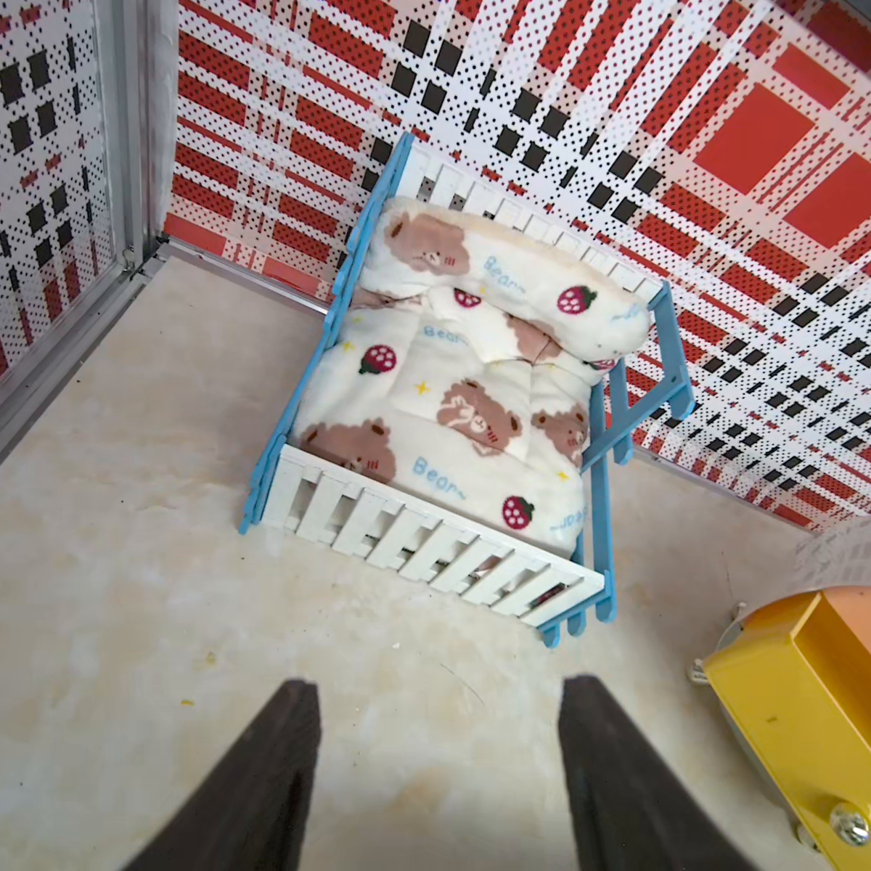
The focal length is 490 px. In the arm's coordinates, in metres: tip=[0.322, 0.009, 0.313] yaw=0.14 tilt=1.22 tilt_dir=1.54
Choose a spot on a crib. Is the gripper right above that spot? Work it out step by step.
Crib: pixel (309, 497)
Going straight down, the gripper lands at: (236, 828)
Error right in the image ≈ 0.000 m
Error up in the image ≈ 0.193 m
Image right, in the arm's axes = (cos(yaw), sin(yaw)) = (cos(0.14), sin(0.14)) = (0.990, 0.140)
Image up, in the arm's axes = (-sin(yaw), cos(yaw)) = (-0.140, 0.990)
Move = error right × image right + error up × image up = 0.000 × (0.990, 0.140) + 0.193 × (-0.140, 0.990) = (-0.027, 0.191) m
New position = tip + move = (0.322, 0.009) + (-0.027, 0.191) = (0.295, 0.200) m
Length of the move = √((-0.027)² + 0.191²) = 0.193 m
Lined up (within 0.02 m)? 0.193 ≥ 0.02, so no
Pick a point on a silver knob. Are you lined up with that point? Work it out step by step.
Silver knob: pixel (851, 827)
Going straight down, the gripper lands at: (236, 828)
Error right in the image ≈ 0.377 m
Error up in the image ≈ 0.000 m
Image right, in the arm's axes = (cos(yaw), sin(yaw)) = (cos(0.14), sin(0.14)) = (0.990, 0.140)
Image up, in the arm's axes = (-sin(yaw), cos(yaw)) = (-0.140, 0.990)
Move = error right × image right + error up × image up = 0.377 × (0.990, 0.140) + 0.000 × (-0.140, 0.990) = (0.373, 0.053) m
New position = tip + move = (0.322, 0.009) + (0.373, 0.053) = (0.695, 0.062) m
Length of the move = √(0.373² + 0.053²) = 0.377 m
Lined up (within 0.02 m)? 0.377 ≥ 0.02, so no
